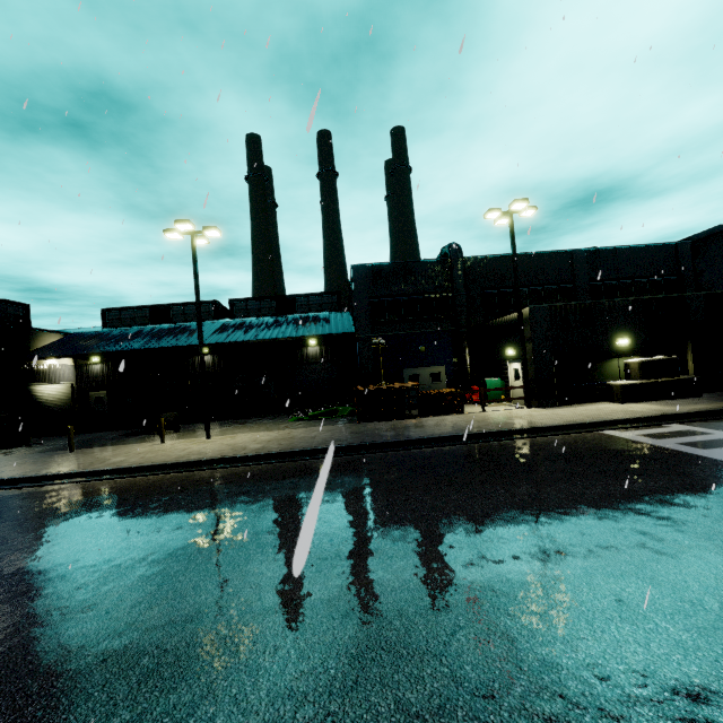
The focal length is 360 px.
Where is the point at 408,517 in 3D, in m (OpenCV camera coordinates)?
(0.88, 2.95, 6.81)

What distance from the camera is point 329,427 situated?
56.7ft

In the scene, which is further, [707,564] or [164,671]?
[707,564]

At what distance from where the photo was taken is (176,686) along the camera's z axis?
3.44m

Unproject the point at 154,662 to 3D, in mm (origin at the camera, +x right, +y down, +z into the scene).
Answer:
(-2157, 3133, 3762)

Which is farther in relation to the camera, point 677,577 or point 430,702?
point 677,577

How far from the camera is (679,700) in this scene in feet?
9.45

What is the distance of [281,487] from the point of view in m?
9.38

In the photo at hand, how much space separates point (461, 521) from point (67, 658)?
5.61m

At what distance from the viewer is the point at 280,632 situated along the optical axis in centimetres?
405

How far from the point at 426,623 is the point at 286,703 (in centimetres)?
161

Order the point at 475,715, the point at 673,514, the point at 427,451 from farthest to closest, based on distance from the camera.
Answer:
1. the point at 427,451
2. the point at 673,514
3. the point at 475,715

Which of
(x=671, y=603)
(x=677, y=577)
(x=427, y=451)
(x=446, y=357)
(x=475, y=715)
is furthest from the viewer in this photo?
(x=446, y=357)

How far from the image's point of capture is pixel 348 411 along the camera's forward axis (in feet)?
72.0

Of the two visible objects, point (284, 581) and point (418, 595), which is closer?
point (418, 595)

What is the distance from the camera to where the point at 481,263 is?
26.0m

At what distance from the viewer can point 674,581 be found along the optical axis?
14.2ft

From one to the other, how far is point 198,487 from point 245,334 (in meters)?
18.9

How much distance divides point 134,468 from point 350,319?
21.1 metres

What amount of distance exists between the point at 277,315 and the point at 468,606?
3336cm

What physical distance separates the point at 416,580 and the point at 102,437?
78.8ft

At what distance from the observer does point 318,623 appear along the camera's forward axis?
4.14 m

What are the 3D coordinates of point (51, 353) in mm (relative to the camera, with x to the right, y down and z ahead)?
(-22424, -613, 26141)
